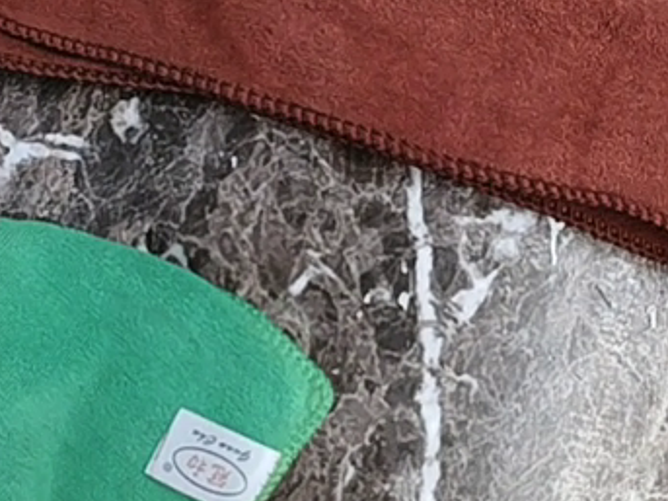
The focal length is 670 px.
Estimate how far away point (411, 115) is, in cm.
20.4
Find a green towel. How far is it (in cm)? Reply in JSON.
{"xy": [32, 459], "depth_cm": 19.8}
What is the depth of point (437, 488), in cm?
20.1
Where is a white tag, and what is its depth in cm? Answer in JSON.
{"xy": [215, 462], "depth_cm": 20.0}
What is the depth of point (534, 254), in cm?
20.8
